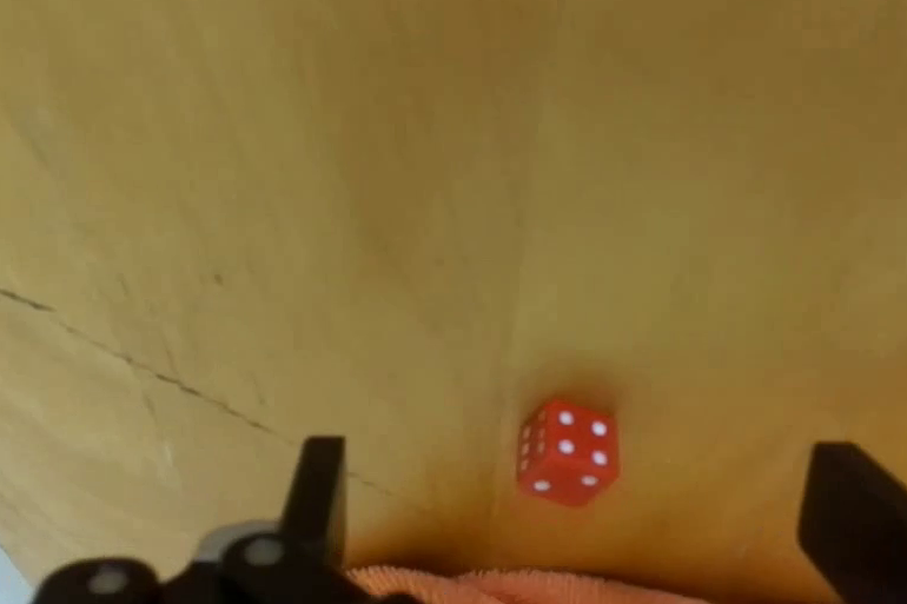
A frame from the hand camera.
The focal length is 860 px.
### In the real world, how wide is the small red dice at (567, 455)?
2.1 centimeters

### So how far away from us is the small red dice at (567, 455) in this picture?
17.0 centimeters

